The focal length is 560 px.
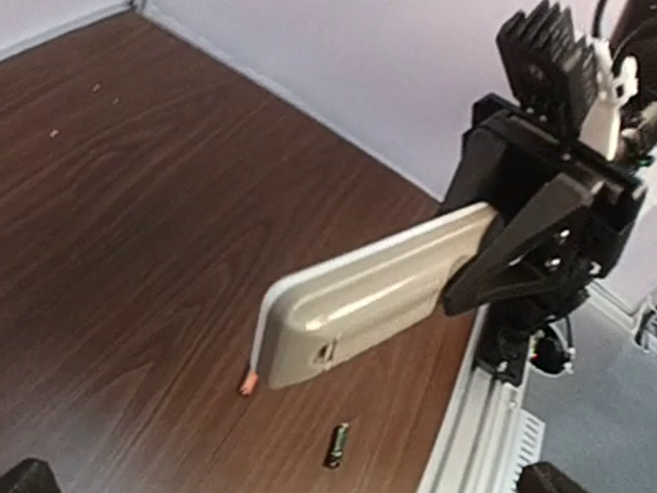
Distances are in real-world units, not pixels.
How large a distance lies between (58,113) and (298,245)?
1.093ft

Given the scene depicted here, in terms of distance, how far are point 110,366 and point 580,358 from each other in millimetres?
604

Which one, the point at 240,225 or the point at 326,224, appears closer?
the point at 240,225

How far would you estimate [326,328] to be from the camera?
184 mm

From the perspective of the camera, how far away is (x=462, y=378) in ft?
1.987

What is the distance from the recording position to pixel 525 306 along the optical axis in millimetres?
655

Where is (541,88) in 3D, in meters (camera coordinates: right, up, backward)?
(0.087, 0.062, -0.208)

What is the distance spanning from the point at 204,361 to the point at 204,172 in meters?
0.250

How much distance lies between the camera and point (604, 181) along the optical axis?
238 millimetres

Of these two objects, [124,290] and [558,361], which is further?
[558,361]

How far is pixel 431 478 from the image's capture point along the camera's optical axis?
0.504 meters

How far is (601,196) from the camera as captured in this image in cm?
24.0

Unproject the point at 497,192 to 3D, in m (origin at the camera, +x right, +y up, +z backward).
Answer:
(0.081, 0.025, -0.258)

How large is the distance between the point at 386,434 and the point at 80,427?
281 mm

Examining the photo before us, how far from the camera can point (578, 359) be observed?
2.338 feet

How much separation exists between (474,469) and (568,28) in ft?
1.534

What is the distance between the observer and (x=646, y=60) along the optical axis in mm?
240

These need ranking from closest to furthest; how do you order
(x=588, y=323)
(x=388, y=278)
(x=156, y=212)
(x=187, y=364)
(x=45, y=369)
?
(x=388, y=278)
(x=45, y=369)
(x=187, y=364)
(x=156, y=212)
(x=588, y=323)

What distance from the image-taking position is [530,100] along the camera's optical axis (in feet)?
0.728

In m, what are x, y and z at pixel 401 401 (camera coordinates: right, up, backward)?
(0.075, -0.157, -0.551)

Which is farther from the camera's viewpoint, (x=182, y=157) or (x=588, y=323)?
(x=588, y=323)

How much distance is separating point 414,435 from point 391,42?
0.534 m

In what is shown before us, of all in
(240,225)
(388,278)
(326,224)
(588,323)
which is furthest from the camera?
(588,323)
